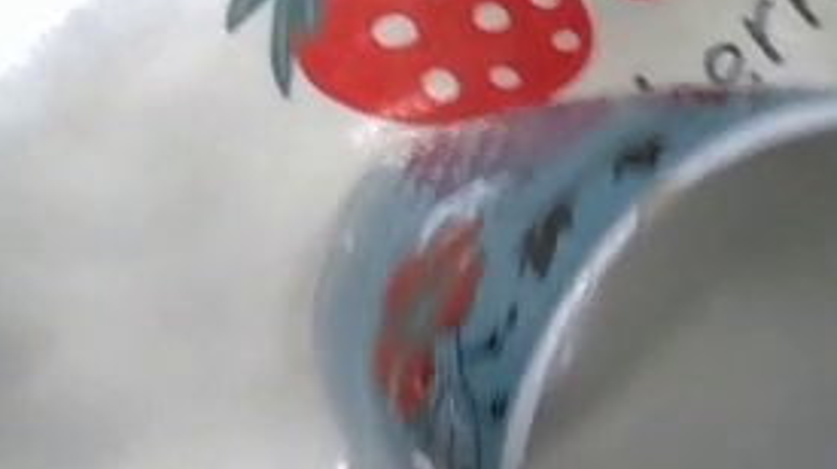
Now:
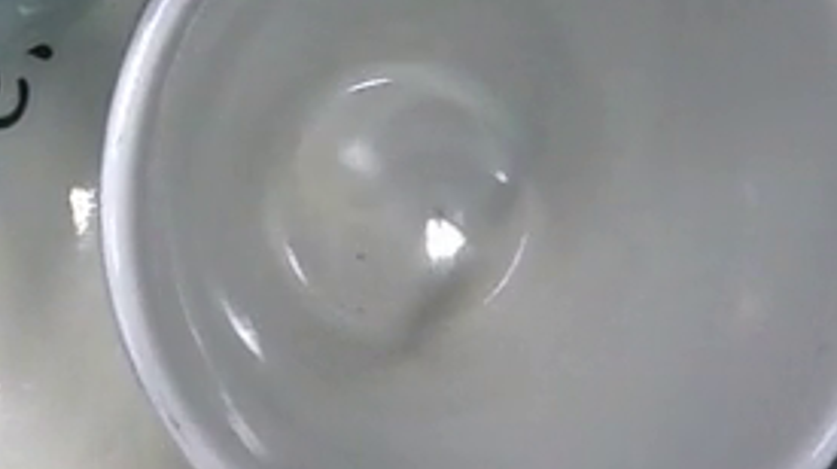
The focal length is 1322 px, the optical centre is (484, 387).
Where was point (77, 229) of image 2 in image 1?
hidden
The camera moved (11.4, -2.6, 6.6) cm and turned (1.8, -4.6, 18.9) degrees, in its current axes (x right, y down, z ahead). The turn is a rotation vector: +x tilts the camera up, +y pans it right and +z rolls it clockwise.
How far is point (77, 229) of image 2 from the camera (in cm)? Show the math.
In image 1: hidden, so can't triangulate
Depth by eye ~ 18.5 cm
